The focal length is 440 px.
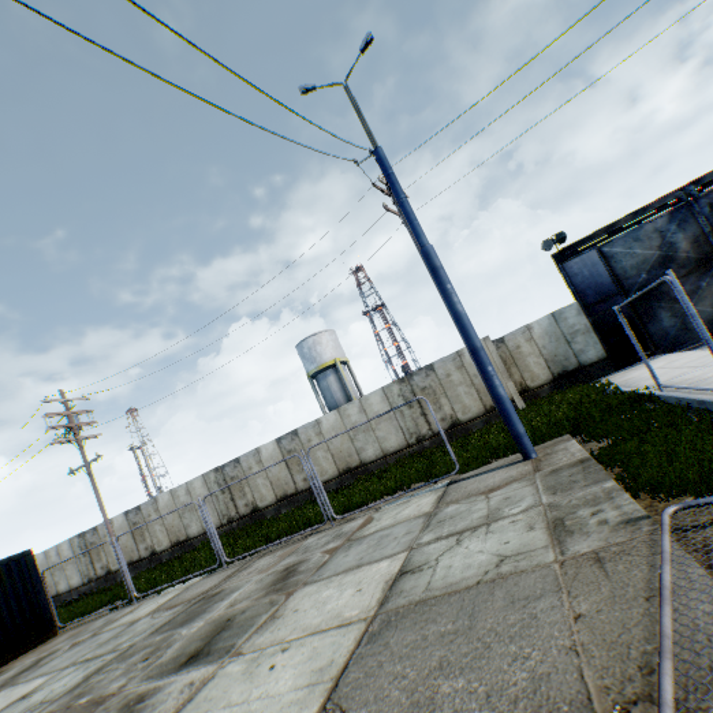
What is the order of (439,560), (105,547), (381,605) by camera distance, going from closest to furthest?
(381,605) → (439,560) → (105,547)

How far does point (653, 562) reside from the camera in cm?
331

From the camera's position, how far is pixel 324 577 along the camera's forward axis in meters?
6.88

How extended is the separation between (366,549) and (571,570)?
4.37 meters

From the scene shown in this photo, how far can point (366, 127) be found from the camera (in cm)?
1066

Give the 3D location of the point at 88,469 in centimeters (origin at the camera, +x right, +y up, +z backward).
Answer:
(-1244, -528, -1971)

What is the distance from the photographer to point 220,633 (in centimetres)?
628

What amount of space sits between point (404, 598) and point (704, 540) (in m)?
2.81

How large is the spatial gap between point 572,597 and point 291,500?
19.1 metres

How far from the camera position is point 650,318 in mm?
19520

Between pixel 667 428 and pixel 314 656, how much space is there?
6.35 metres

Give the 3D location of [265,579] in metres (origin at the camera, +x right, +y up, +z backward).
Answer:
(-1.85, -4.54, -8.56)

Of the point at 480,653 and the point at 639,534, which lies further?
the point at 639,534

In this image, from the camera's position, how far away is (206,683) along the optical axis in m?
4.63

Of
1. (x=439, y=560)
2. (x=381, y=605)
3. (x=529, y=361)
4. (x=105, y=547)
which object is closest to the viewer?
(x=381, y=605)

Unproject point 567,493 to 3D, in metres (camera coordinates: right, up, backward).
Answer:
(2.80, -1.85, -5.79)

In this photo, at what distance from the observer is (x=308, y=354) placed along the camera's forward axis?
132 feet

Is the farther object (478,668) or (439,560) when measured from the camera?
(439,560)

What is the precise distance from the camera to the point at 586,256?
2038cm

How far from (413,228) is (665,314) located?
15.3 meters

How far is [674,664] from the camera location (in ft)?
7.42

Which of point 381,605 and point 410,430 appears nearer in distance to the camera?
point 381,605

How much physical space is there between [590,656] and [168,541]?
25.4 metres
